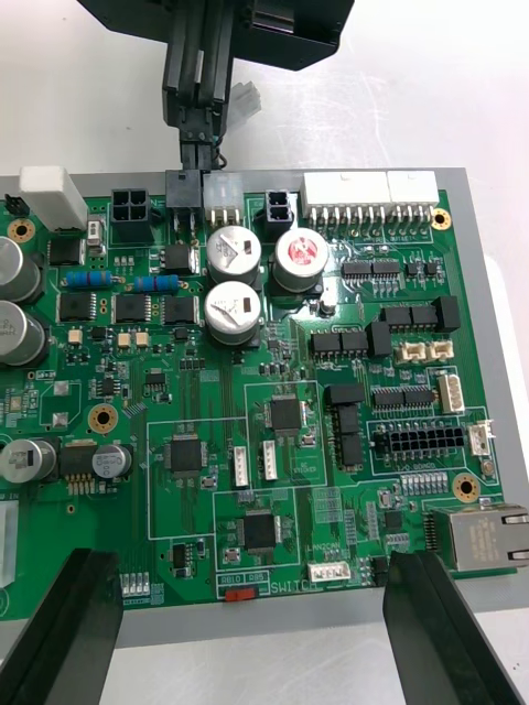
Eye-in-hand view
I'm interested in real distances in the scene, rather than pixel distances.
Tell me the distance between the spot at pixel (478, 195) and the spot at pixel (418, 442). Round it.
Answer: Approx. 30 centimeters.
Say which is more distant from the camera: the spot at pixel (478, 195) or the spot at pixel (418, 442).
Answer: The spot at pixel (478, 195).
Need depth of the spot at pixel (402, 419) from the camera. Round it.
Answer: Approx. 15 centimeters.
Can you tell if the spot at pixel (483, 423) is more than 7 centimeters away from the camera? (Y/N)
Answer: Y.
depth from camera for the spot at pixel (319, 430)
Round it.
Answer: Approx. 14 centimeters.
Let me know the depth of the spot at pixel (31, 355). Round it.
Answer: Approx. 14 centimeters.
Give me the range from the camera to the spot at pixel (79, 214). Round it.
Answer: Approx. 15 centimeters.
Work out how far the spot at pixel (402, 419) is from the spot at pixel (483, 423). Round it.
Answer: Approx. 3 centimeters.
